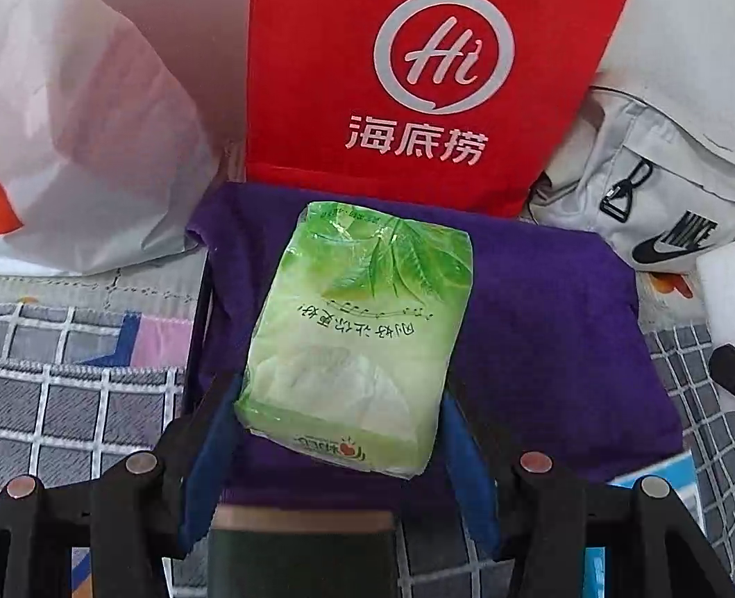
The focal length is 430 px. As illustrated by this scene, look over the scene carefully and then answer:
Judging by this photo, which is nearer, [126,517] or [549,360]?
[126,517]

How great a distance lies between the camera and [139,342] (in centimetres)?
24.0

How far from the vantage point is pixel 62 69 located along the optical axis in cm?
12.1

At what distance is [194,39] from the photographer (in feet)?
0.90

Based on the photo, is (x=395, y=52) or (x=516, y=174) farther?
(x=516, y=174)

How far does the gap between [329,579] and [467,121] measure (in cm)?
26.8

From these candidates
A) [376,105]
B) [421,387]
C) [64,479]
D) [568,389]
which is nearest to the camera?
[421,387]

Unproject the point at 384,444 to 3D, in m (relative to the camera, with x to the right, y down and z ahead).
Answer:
(0.004, 0.036, 0.101)

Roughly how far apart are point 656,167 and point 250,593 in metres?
0.42

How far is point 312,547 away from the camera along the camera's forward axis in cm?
15.2

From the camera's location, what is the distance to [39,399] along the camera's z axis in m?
0.20

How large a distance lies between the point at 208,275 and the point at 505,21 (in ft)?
0.77

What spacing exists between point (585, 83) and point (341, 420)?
272 mm

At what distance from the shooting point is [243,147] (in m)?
0.29

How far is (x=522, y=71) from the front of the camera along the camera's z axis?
22.8 centimetres

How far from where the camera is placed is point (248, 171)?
284 mm

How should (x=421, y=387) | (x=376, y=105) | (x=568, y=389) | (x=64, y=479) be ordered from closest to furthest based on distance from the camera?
(x=421, y=387) < (x=64, y=479) < (x=376, y=105) < (x=568, y=389)

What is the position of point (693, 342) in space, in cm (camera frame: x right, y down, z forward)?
(35.7, 5.4, 36.6)

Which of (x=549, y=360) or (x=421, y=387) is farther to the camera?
(x=549, y=360)

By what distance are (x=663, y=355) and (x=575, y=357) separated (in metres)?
0.13

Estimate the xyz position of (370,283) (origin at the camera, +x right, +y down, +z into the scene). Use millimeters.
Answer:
(1, -4, 118)

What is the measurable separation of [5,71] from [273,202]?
198 mm

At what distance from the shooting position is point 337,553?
153mm
